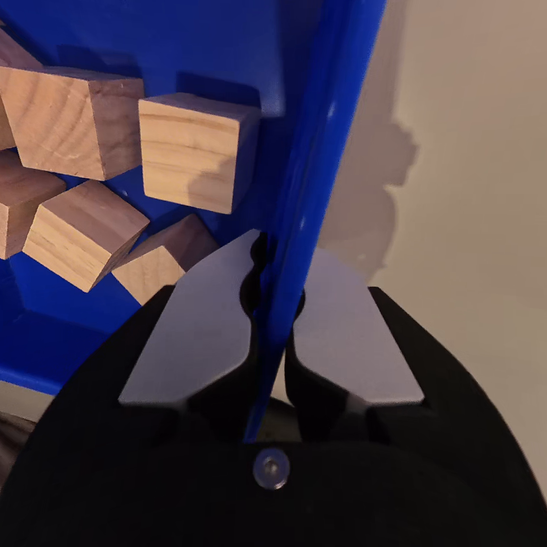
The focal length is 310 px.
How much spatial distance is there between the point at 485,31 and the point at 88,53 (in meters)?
0.168

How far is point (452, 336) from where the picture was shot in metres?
0.199

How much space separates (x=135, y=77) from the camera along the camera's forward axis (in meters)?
0.137

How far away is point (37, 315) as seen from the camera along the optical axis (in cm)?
23.9

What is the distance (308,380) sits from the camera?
72 mm

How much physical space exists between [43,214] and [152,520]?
0.488ft

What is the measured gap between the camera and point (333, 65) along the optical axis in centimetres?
5.9

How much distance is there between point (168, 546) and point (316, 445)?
0.026 meters

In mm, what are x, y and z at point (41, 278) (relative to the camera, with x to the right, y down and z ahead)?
(-164, 2, 220)

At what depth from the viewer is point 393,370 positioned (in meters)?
0.072

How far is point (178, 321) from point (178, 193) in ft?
0.214

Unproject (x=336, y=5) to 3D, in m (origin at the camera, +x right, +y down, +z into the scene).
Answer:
(0.016, -0.068, 0.072)

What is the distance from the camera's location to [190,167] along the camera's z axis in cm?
12.1

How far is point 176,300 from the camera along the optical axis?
0.303 ft

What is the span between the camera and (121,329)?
0.272ft

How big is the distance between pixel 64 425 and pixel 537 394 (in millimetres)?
273

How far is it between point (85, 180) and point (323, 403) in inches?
6.77

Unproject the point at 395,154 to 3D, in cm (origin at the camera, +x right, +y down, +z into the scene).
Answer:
(5.9, -5.7, 14.2)
